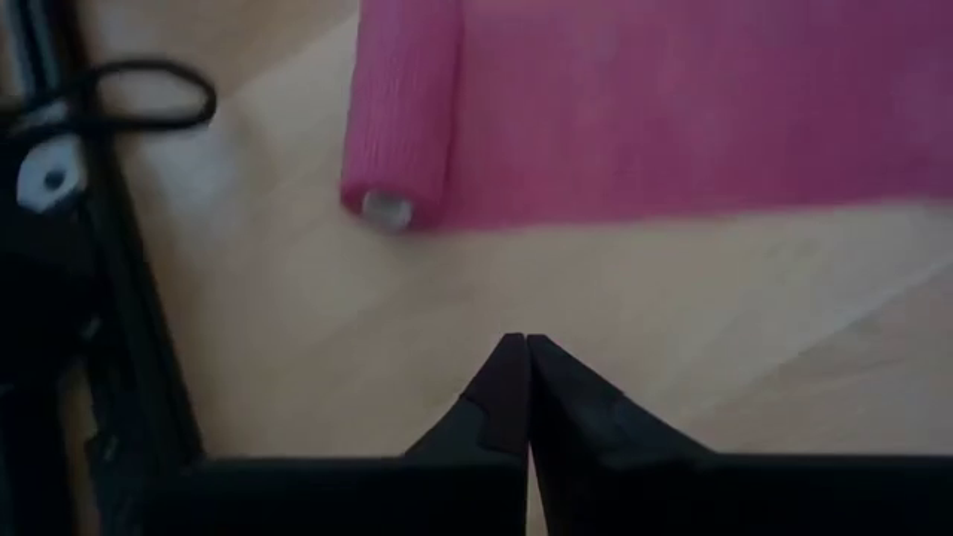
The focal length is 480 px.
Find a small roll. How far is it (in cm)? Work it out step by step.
Position in the image: (408, 36)
Edges: (351, 107), (453, 118)
Apparent size = sqrt((453 - 351)**2 + (118 - 107)**2) = 103 px
Real size ~ 3.7 cm
Depth = focal length * real size / apparent size = 480 * 3.7 / 103 = 17.2 cm
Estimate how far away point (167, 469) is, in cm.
16.4
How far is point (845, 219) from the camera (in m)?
0.158
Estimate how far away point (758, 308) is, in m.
0.156
